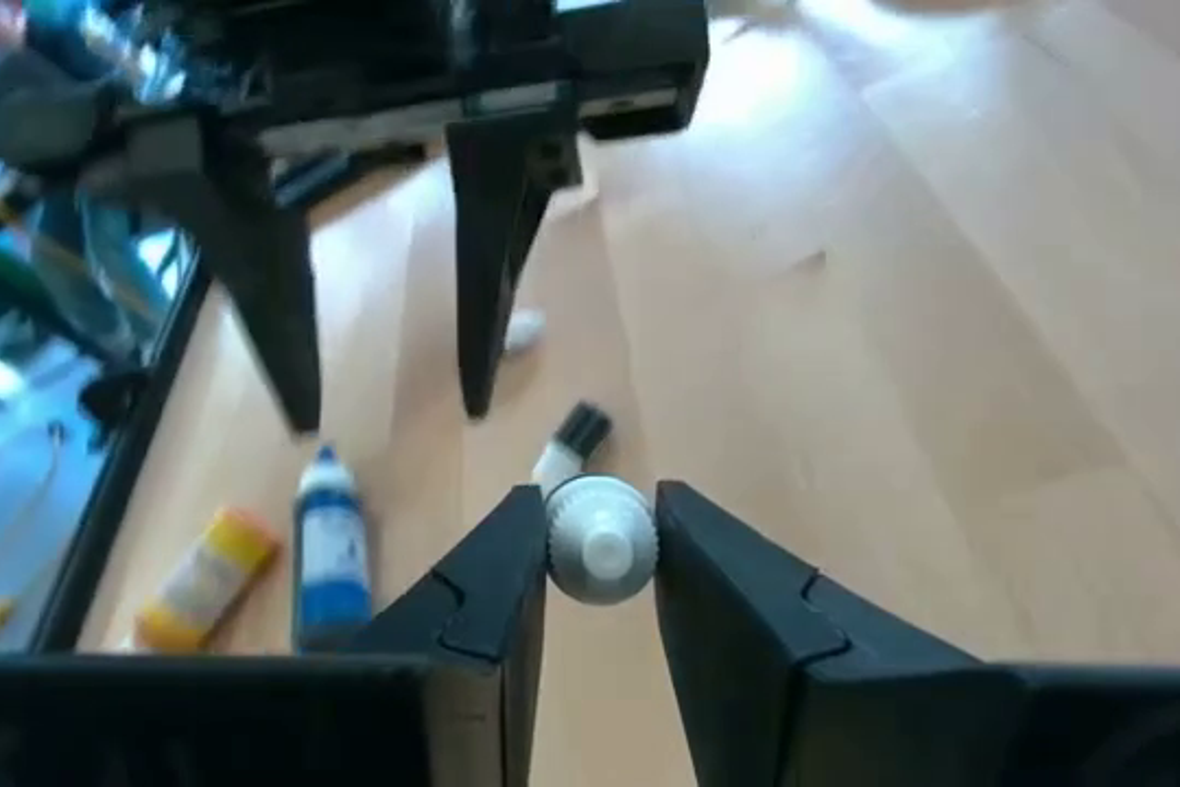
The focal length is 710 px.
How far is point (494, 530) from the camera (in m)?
0.090
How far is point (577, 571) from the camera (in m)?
0.094
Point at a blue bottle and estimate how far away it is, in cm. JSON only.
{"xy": [328, 571], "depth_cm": 31.2}
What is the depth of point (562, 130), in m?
0.169
